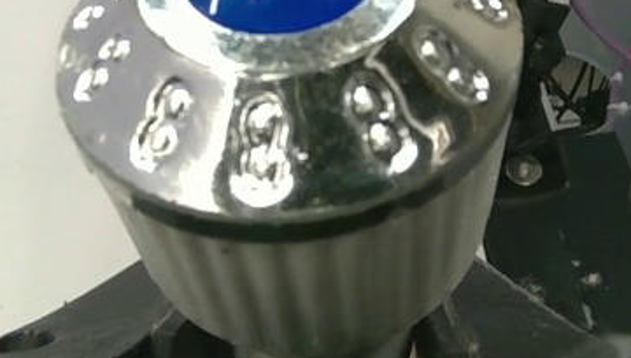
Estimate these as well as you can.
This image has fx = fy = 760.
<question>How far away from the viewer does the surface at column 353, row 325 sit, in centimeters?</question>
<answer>about 7.8 cm</answer>
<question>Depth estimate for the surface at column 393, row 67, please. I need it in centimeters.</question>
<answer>about 6.6 cm</answer>
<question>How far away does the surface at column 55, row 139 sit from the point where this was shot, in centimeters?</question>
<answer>about 69.2 cm</answer>
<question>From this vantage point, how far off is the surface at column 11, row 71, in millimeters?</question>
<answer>about 745 mm</answer>
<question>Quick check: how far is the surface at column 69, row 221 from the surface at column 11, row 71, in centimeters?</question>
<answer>about 19.5 cm</answer>
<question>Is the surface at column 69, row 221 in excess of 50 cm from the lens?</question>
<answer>yes</answer>
